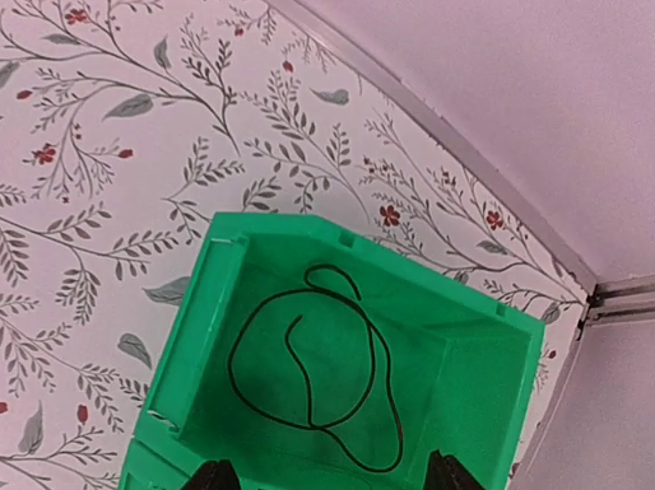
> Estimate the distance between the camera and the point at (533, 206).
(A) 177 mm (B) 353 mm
(B)
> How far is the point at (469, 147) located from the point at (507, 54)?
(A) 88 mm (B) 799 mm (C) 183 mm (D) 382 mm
(A)
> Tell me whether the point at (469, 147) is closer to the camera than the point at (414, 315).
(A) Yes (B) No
(B)
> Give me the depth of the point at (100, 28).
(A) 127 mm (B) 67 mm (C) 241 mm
(C)
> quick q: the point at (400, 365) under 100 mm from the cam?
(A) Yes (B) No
(B)
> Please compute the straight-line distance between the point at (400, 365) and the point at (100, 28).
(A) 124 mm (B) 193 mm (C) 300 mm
(C)
